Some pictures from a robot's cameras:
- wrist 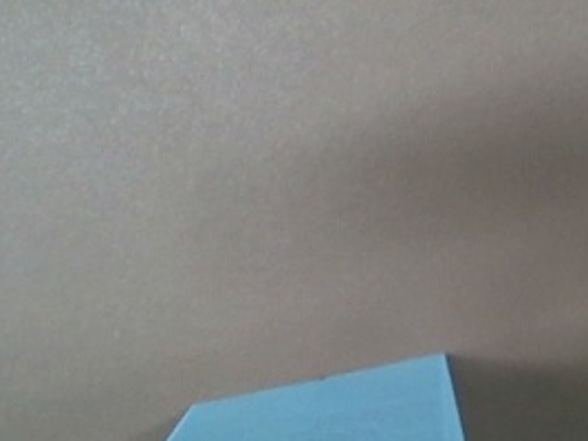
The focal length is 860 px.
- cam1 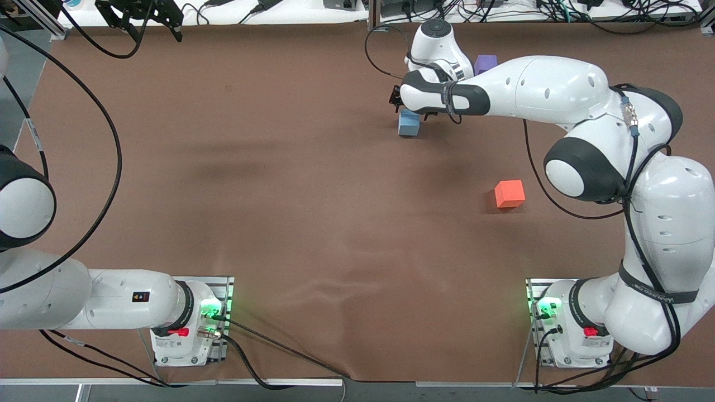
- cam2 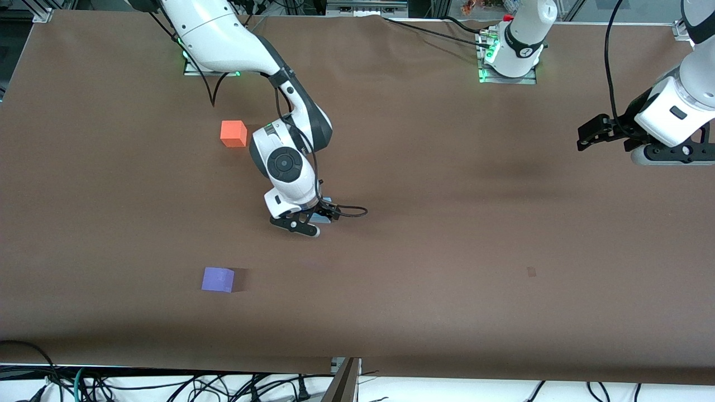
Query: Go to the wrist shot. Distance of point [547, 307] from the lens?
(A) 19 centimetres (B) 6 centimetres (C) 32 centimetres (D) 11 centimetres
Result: A
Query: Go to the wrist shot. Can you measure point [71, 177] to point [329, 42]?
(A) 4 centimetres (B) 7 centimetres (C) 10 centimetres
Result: B
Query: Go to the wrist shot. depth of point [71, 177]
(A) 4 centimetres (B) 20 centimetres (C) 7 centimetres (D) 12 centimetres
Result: B
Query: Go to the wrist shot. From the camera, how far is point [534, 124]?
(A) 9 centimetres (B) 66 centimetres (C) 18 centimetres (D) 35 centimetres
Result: C
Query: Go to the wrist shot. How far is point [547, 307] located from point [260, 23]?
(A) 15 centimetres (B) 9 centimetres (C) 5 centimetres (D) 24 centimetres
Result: B
